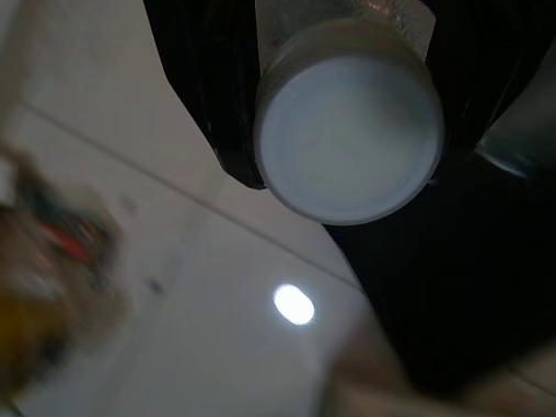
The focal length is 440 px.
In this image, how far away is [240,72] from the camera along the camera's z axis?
74 mm

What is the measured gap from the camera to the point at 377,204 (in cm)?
8.4

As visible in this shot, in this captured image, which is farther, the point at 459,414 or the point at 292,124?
the point at 459,414

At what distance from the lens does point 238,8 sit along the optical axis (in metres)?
0.065

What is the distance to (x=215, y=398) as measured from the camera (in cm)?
78.4

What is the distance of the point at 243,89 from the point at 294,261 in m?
0.646

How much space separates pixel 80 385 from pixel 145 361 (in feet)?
0.450

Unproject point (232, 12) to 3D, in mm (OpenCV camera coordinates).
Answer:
(-6, -28, 65)

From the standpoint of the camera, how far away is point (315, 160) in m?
0.078

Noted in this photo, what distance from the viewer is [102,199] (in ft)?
2.457

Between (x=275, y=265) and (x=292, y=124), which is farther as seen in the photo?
(x=275, y=265)

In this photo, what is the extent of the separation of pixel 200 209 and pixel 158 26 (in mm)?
661

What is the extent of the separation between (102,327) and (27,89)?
1.402 ft

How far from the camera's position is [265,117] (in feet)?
0.243

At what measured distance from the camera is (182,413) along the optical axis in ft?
2.601

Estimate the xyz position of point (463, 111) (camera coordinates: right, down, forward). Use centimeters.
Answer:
(3.4, -1.8, 8.0)
